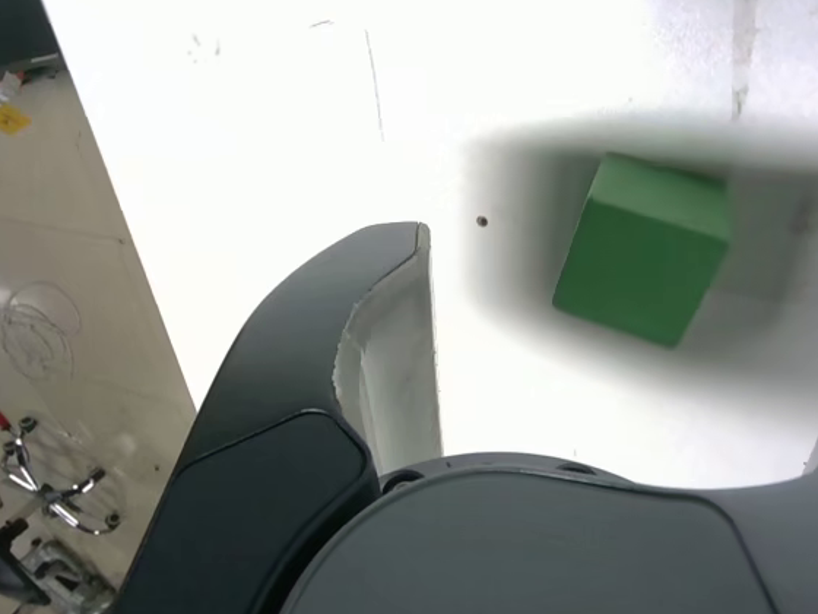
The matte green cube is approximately 1.6 inches in width.
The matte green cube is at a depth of 6.3 inches.
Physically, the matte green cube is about 2.2 inches in length.
